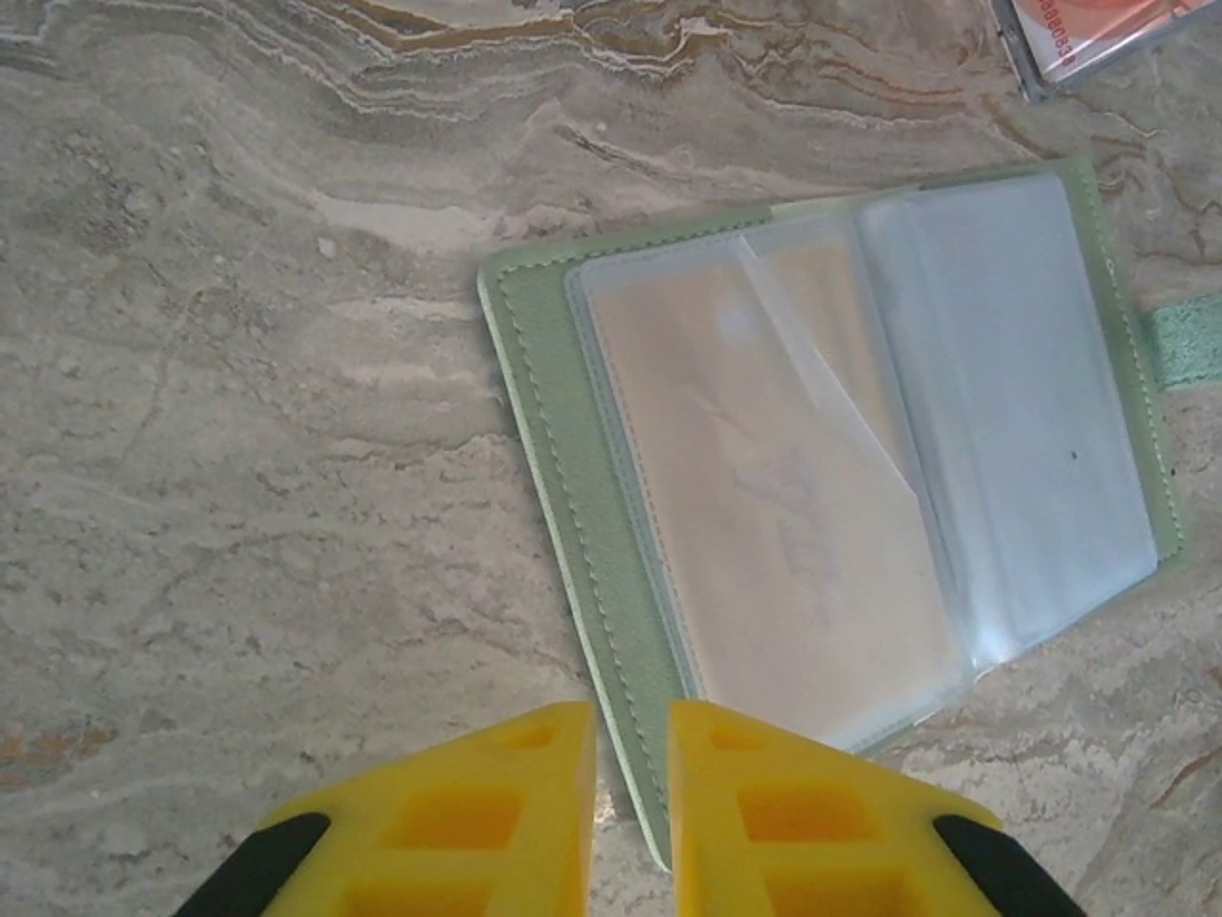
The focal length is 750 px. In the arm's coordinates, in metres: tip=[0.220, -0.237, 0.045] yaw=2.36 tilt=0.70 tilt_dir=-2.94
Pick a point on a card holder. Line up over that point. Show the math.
Card holder: pixel (821, 459)
Going straight down, the gripper lands at: (546, 697)
Offset right in the picture ≈ 0.056 m
Offset up in the picture ≈ 0.042 m
Picture right, in the arm's axes = (cos(yaw), sin(yaw)) = (cos(2.36), sin(2.36)) = (-0.710, 0.704)
Picture up, in the arm's axes = (-sin(yaw), cos(yaw)) = (-0.704, -0.710)
Move = offset right · picture right + offset up · picture up = 0.056 · (-0.710, 0.704) + 0.042 · (-0.704, -0.710) = (-0.069, 0.010) m
Target = tip + move = (0.220, -0.237) + (-0.069, 0.010) = (0.151, -0.227) m
Distance to move = √((-0.069)² + 0.010²) = 0.070 m
Already lined up (within 0.02 m)? 0.070 ≥ 0.02, so no
